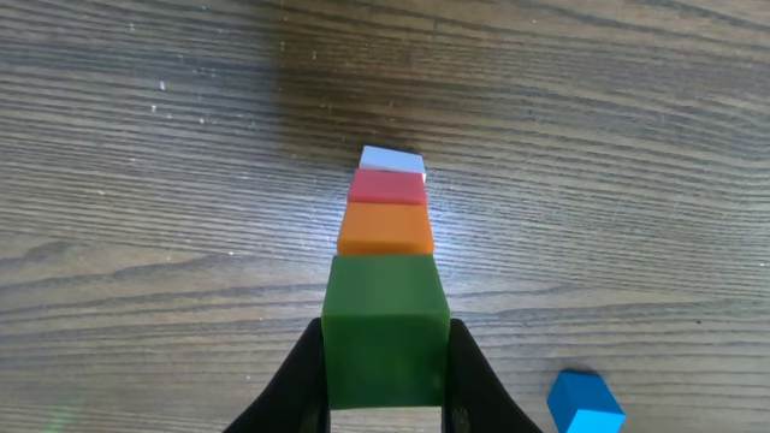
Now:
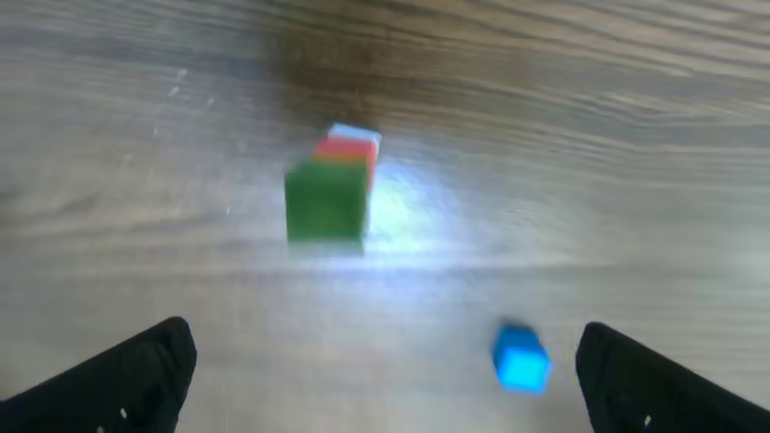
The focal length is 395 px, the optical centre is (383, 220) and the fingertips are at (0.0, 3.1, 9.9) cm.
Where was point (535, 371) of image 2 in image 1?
[605, 422]
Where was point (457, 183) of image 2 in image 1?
[515, 212]
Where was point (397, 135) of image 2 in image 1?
[442, 155]
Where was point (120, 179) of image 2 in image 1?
[93, 218]
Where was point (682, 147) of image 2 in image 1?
out of view
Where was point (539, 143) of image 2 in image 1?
[621, 162]
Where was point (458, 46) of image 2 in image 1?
[525, 40]
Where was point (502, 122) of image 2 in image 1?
[576, 137]
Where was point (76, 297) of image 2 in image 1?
[56, 355]
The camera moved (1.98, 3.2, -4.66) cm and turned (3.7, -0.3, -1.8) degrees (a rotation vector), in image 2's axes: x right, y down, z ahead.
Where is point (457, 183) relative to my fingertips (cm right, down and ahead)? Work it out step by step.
In image 1: (515, 212)
Lens distortion: small
Corrected for the turn = (515, 212) rotated by (-3.7, 0.3, 1.8) degrees = (517, 242)
Disparity in x = 517 - 457 = 60 px
Pixels from centre = 517 - 383 = 134 px
Depth = (focal length * move right - pixels from centre * move ahead) / disparity = (395 * 1.98 - 134 * (-4.66)) / 60 = (782.1 - (-624.44)) / 60 = 1406.54 / 60 = 23.4 cm
Right of the camera = (x - centre x) * depth / focal length = (457 - 383) * 23.4 / 395 = 4.4 cm
Down from the camera = (y - centre y) * depth / focal length = (183 - 220) * 23.4 / 395 = -2.2 cm
From the fingertips = (right, down, depth) - fingertips = (4.4, -2.2, 23.4) - (0.0, 3.1, 9.9) = (4.4, -5.3, 13.5) cm
Between the fingers? no
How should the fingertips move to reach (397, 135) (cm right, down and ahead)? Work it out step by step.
In image 1: (442, 155)
Lens distortion: small
Corrected for the turn = (442, 155) rotated by (-3.7, 0.3, 1.8) degrees = (445, 183)
Disparity in x = 445 - 397 = 48 px
Pixels from centre = 445 - 383 = 62 px
Depth = (focal length * move right - pixels from centre * move ahead) / disparity = (395 * 1.98 - 62 * (-4.66)) / 48 = (782.1 - (-288.92)) / 48 = 1071.02 / 48 = 22.3 cm
Right of the camera = (x - centre x) * depth / focal length = (397 - 383) * 22.3 / 395 = 0.8 cm
Down from the camera = (y - centre y) * depth / focal length = (135 - 220) * 22.3 / 395 = -4.8 cm
From the fingertips = (right, down, depth) - fingertips = (0.8, -4.8, 22.3) - (0.0, 3.1, 9.9) = (0.8, -7.9, 12.4) cm
Between the fingers? no
